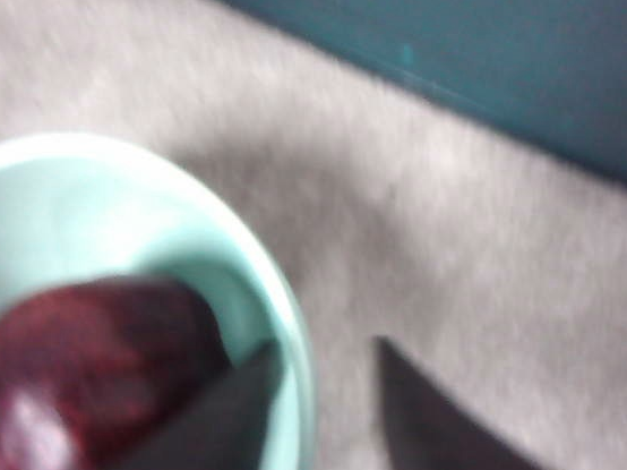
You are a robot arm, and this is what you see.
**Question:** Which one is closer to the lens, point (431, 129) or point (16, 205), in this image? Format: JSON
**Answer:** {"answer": "point (16, 205)"}

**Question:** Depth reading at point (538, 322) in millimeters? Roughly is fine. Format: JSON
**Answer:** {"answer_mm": 142}

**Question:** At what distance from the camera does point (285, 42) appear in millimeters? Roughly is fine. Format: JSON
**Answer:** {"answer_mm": 166}

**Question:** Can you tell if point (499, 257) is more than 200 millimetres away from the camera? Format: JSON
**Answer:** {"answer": false}

